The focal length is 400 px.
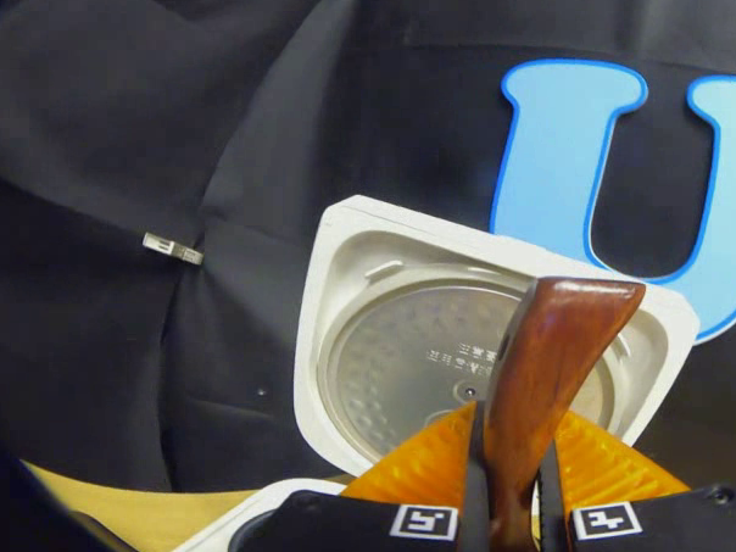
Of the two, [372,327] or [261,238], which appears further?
[261,238]

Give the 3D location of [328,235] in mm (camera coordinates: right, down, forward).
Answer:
(-22, -23, 207)

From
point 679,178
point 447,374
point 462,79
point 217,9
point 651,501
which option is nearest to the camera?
point 651,501

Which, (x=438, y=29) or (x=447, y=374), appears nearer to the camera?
(x=447, y=374)

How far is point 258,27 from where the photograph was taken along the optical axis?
552mm

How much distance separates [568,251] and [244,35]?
25.76 inches

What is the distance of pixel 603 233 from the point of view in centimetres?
28.8

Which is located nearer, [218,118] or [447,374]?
[447,374]

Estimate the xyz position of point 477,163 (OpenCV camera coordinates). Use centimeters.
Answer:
(10.9, -13.2, 37.6)

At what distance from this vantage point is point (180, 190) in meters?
0.628

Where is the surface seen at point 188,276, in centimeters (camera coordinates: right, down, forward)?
(-34.5, 1.1, 68.4)

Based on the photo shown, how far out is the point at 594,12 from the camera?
0.901 feet

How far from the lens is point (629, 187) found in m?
0.270

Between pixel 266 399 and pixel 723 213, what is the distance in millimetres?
646

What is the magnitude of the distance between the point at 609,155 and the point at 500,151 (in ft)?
0.372

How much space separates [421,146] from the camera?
0.430 meters

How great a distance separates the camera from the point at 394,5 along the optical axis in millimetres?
489

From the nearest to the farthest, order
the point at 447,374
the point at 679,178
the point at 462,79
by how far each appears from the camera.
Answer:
the point at 447,374, the point at 679,178, the point at 462,79

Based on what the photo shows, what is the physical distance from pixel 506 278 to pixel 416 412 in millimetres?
112

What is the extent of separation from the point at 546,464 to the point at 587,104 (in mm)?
349

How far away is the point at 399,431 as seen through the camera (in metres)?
0.236

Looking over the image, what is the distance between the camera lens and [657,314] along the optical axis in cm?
15.3

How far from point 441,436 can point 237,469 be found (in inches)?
18.96
